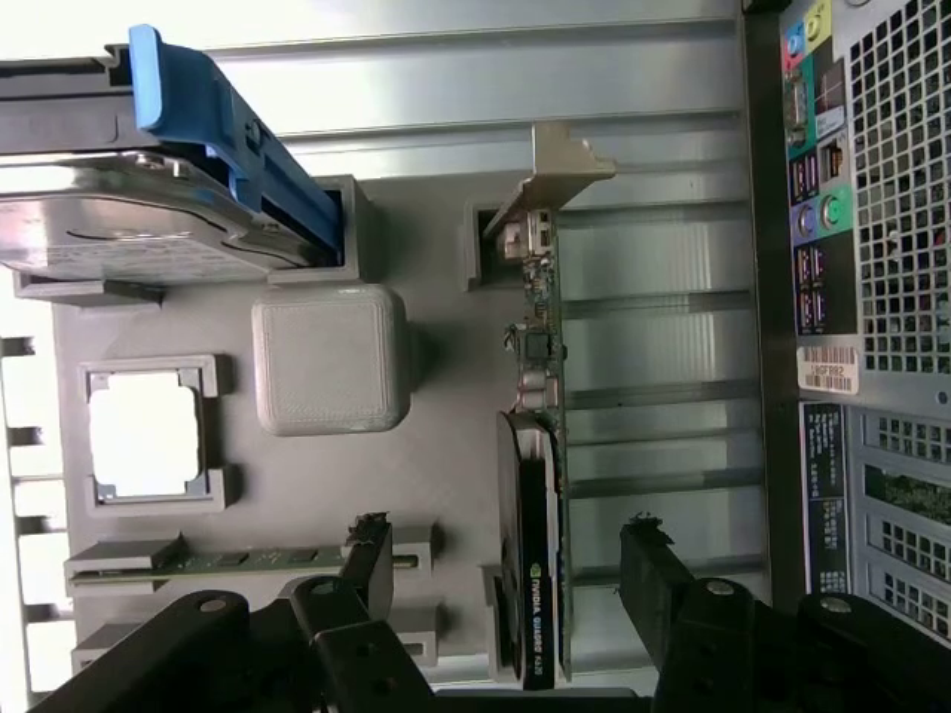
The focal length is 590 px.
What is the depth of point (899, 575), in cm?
21.7
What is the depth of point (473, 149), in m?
0.26
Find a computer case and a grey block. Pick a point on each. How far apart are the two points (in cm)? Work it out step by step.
Computer case: pixel (862, 299), depth ≈ 20.0 cm
Grey block: pixel (330, 361), depth ≈ 11.2 cm
Gap in the image plane ≈ 16.3 cm
Depth gap = 20.0 - 11.2 = 8.8 cm
Total distance = √(gap in the image plane² + depth gap²) = √(16.3² + 8.8²) = 18.5 cm
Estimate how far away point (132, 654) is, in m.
0.08
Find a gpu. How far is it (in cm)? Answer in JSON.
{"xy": [532, 596], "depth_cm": 18.0}
